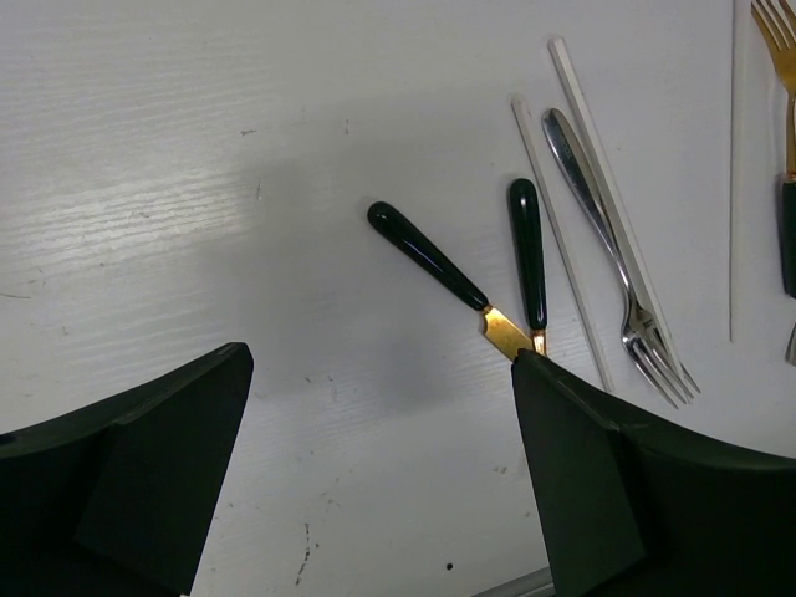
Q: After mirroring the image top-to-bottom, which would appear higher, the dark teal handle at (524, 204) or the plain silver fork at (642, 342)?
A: the plain silver fork
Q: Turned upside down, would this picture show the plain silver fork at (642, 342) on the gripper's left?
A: yes
